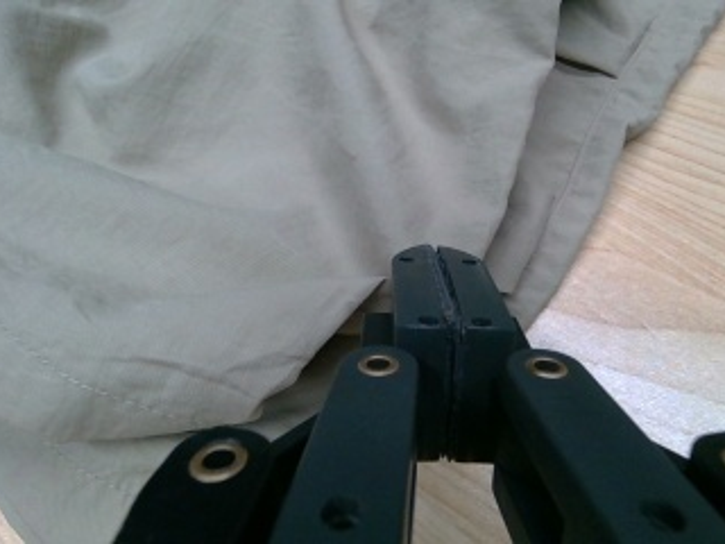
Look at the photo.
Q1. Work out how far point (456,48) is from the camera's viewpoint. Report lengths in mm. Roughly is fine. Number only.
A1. 166

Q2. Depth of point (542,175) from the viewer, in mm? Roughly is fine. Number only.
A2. 153

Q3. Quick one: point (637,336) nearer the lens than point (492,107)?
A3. yes

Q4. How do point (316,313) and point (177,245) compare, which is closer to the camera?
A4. point (316,313)

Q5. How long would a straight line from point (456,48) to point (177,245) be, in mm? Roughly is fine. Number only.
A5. 111

